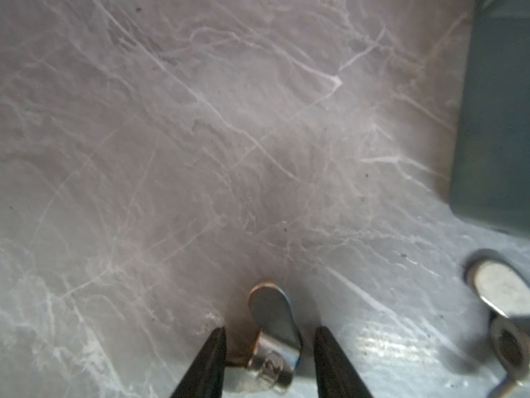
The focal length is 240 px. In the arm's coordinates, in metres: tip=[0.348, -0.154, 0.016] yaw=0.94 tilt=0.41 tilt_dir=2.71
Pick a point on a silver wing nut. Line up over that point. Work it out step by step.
Silver wing nut: at (275, 351)
Where the gripper would land: (267, 343)
Gap right in the picture ~ 0.004 m
Gap up in the picture ~ 0.000 m
Picture right, in the arm's axes = (cos(yaw), sin(yaw)) = (cos(0.94), sin(0.94)) = (0.590, 0.808)
Picture up, in the arm's axes = (-sin(yaw), cos(yaw)) = (-0.808, 0.590)
Move = gap right * picture right + gap up * picture up = 0.004 * (0.590, 0.808) + 0.000 * (-0.808, 0.590) = (0.002, 0.003) m
Goal = tip + move = (0.348, -0.154) + (0.002, 0.003) = (0.350, -0.151) m
Length of the move = sqrt(0.002**2 + 0.003**2) = 0.004 m
Lined up already (within 0.02 m)? 0.004 < 0.02, so yes
